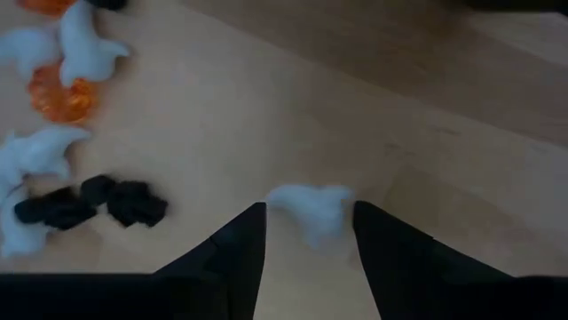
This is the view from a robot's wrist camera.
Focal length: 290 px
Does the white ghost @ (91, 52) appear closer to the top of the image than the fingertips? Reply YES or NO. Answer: YES.
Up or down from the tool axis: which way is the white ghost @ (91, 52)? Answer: Go up.
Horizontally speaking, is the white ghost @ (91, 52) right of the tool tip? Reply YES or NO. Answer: NO
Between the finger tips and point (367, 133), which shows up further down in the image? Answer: The finger tips are further down in the image.
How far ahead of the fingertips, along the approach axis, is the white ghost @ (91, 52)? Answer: I'd say 0.7 in.
